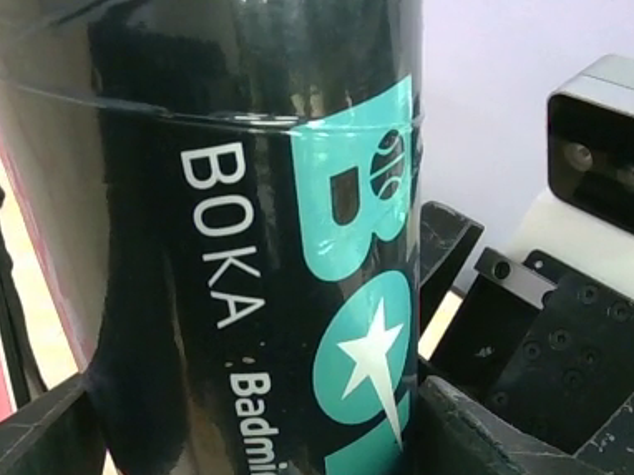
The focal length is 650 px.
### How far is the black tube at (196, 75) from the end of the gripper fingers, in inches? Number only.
3.5

